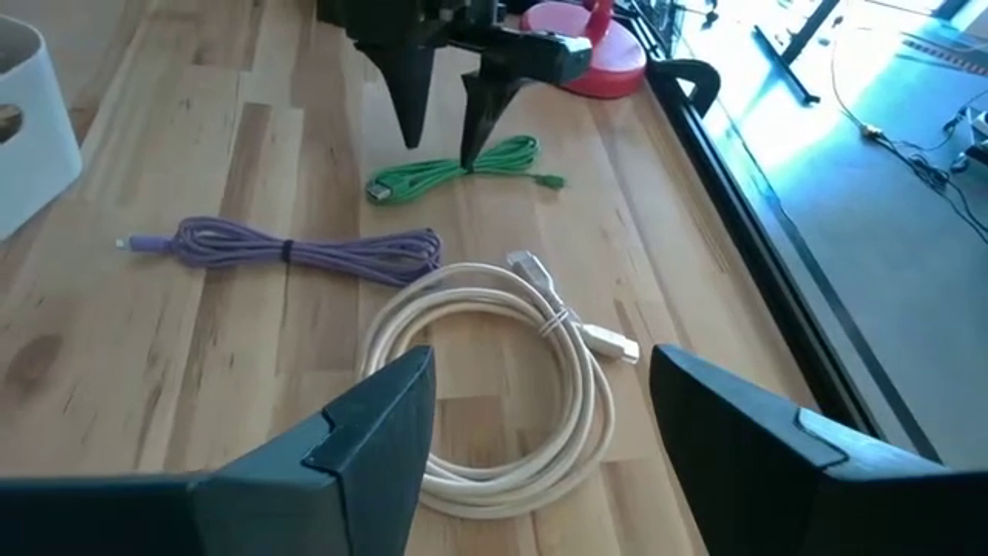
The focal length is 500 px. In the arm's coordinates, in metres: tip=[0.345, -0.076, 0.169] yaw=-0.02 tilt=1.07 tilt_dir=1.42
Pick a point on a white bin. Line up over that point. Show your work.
White bin: at (39, 152)
Spot straight below the gripper: (439, 545)
Error right in the picture: about -0.243 m
Error up in the picture: about 0.170 m
Picture right, in the arm's axes = (cos(yaw), sin(yaw)) = (cos(-0.02), sin(-0.02)) = (1.000, -0.020)
Picture up, in the arm's axes = (-sin(yaw), cos(yaw)) = (0.020, 1.000)
Move = error right * picture right + error up * picture up = -0.243 * (1.000, -0.020) + 0.170 * (0.020, 1.000) = (-0.240, 0.175) m
Target = tip + move = (0.345, -0.076) + (-0.240, 0.175) = (0.105, 0.099) m
Length of the move = sqrt((-0.240)^2 + 0.175^2) = 0.297 m
Lined up already (within 0.02 m)? 0.297 >= 0.02, so no
